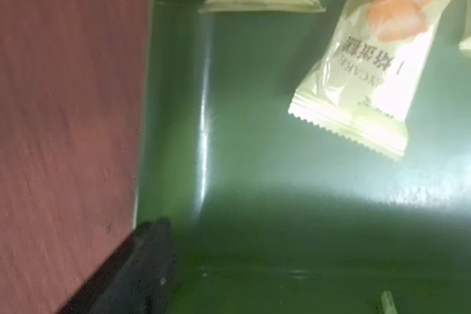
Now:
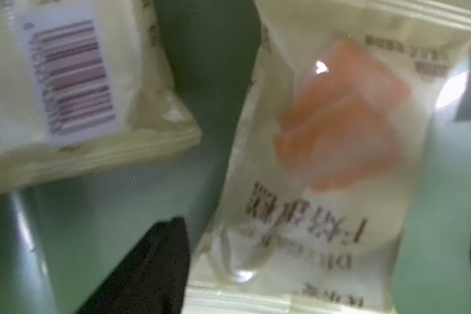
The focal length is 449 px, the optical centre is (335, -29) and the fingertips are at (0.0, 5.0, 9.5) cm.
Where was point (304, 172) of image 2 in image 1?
[377, 29]
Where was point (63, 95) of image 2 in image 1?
out of view
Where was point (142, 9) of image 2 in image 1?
out of view
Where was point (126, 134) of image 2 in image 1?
out of view
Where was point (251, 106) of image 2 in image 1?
[350, 0]
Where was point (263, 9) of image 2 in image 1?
out of view
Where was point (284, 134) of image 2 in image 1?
[372, 7]
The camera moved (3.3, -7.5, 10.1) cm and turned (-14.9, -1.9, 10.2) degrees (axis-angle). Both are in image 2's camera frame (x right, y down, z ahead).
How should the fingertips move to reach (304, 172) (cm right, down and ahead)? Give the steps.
Match in image 1: (377, 29)
Lens distortion: small
Corrected for the turn = (377, 29) rotated by (14.9, 1.9, -10.2) degrees = (391, -98)
Shift in y = -98 - 172 = -270 px
Pixels from centre = -98 - (-29) = -69 px
Depth = (focal length × move down - pixels from centre × move ahead) / shift = (449 × (-7.5) - (-69) × 10.1) / (-270) = (-3367.5 - (-696.9)) / (-270) = -2670.6 / (-270) = 9.9 cm
Right of the camera ≈ -0.7 cm
Down from the camera ≈ 4.1 cm
From the fingertips = (right, down, depth) - fingertips = (-0.7, 4.1, 9.9) - (0.0, 5.0, 9.5) = (-0.7, -0.9, 0.4) cm
If I closed now, would that point be between the fingertips? maybe
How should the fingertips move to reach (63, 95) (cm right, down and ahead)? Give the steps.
Match in image 1: out of view, so can't triangulate
Depth by eye ≈ 9.7 cm
Right of the camera ≈ -5.9 cm
Down from the camera ≈ 2.5 cm
From the fingertips = (right, down, depth) - fingertips = (-5.9, 2.5, 9.7) - (0.0, 5.0, 9.5) = (-5.9, -2.5, 0.2) cm
If I closed now, would that point be between the fingertips? no
